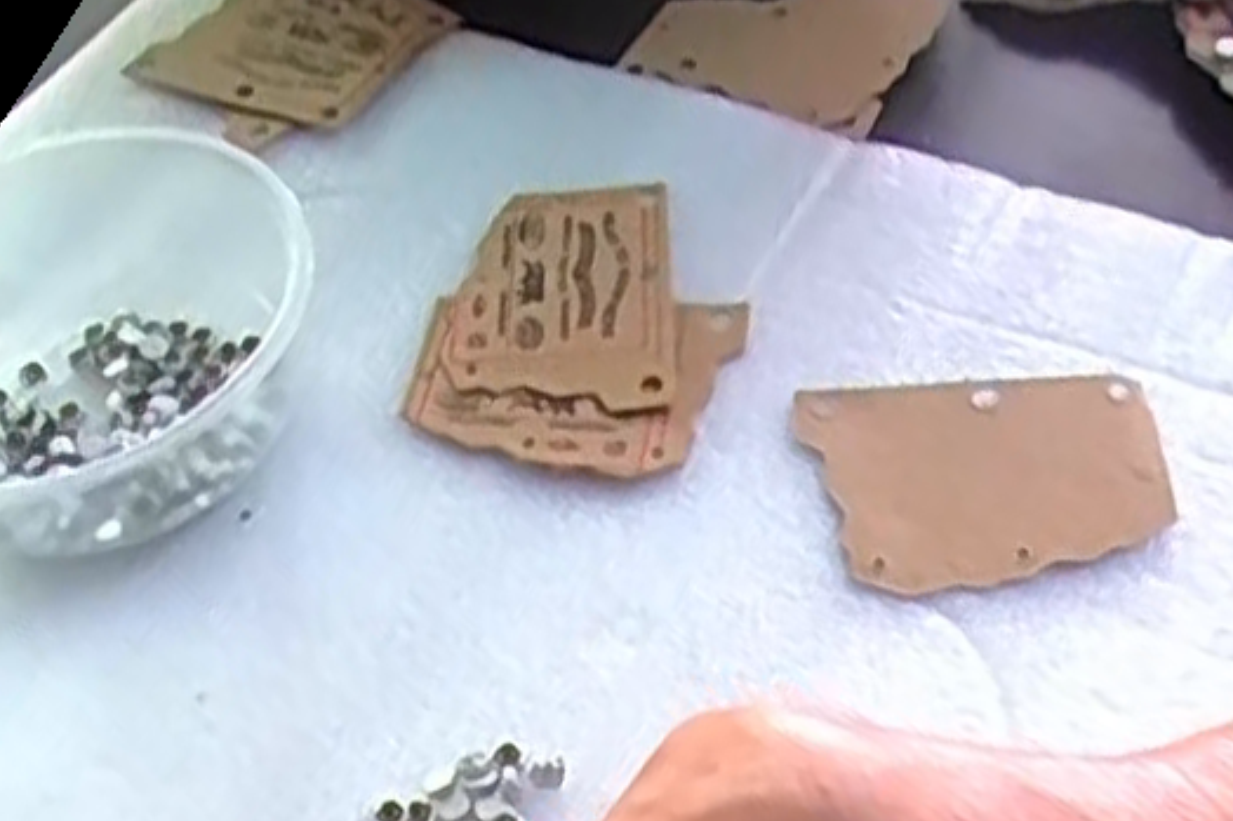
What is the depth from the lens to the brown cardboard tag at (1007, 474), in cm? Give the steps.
Opposite edges: (828, 496), (1171, 476)
Physical size parallel to the image plane ≈ 7.5 cm
Size in the image = √((1171 − 828)² + (496 − 476)²) = 344 px
Focal length ≈ 1560 px
Depth = focal length × physical size ÷ size in the image = 1560 × 7.5 ÷ 344 = 34.0 cm
